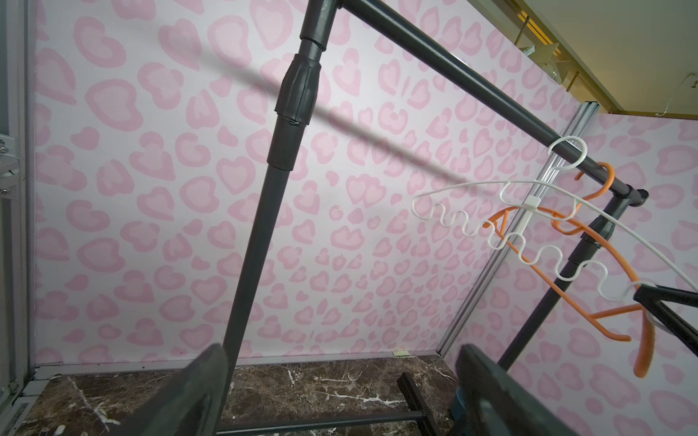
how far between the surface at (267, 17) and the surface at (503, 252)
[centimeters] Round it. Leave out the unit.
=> 95
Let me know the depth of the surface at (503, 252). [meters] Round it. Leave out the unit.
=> 0.87
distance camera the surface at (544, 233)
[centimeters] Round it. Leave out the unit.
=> 79
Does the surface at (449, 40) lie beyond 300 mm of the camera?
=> Yep
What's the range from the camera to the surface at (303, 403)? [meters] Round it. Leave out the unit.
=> 0.60
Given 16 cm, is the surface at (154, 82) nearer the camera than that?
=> Nope
